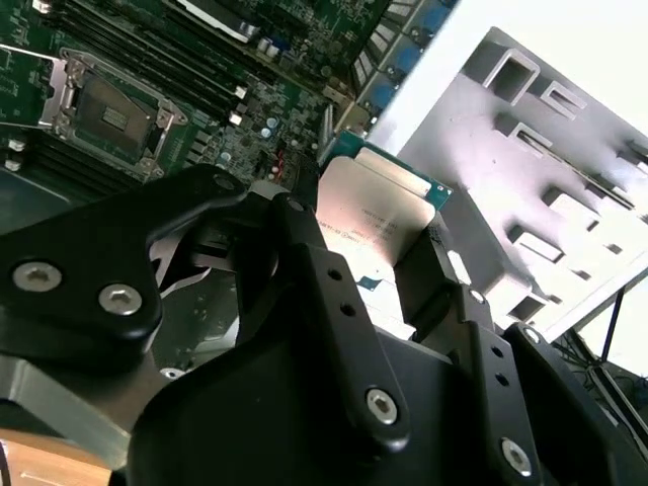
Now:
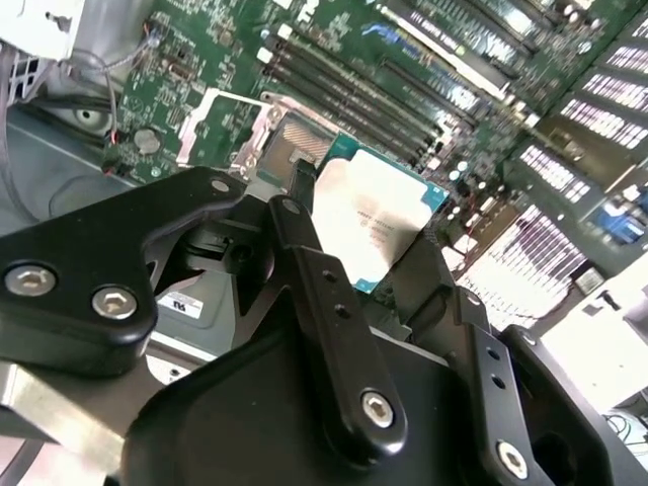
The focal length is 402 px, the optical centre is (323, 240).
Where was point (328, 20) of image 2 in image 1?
out of view
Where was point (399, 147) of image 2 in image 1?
[208, 105]
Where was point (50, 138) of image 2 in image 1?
out of view
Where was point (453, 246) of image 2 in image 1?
hidden
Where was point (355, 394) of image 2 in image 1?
on the gripper
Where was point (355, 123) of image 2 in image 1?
[159, 80]
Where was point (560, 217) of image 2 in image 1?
hidden
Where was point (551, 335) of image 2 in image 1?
hidden
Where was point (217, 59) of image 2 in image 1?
[6, 12]
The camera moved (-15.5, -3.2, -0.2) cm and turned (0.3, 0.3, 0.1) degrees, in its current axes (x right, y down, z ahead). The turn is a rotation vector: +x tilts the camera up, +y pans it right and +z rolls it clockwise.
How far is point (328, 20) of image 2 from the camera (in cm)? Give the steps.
Same point in image 1: out of view, so can't triangulate
Depth by eye ≈ 27.6 cm
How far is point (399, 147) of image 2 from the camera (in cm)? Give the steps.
Same point in image 1: (208, 105)
Lens distortion: small
Without the rotation = (208, 105) rotated by (-0.3, -0.3, -0.1) degrees = (206, 107)
Shift in x = 206 - 399 = -193 px
Pixels from centre = 206 - 323 = -117 px
Depth = (focal length × move right - pixels from centre × move ahead) / shift = (402 × (-15.5) - (-117) × (-0.2)) / (-193) = (-6231 - 23.4) / (-193) = -6254.4 / (-193) = 32.4 cm
